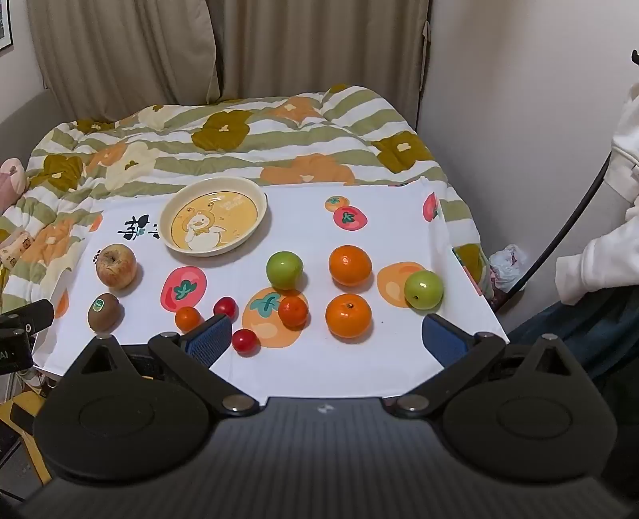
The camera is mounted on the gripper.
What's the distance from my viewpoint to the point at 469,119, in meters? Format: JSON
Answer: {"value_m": 0.992}
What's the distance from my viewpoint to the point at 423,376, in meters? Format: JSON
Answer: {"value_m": 0.329}
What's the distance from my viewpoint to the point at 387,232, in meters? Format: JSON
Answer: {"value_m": 0.499}
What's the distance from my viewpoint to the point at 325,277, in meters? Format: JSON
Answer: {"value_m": 0.434}
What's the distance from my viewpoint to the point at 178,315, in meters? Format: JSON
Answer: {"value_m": 0.353}
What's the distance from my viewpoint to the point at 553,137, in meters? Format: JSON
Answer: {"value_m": 0.574}
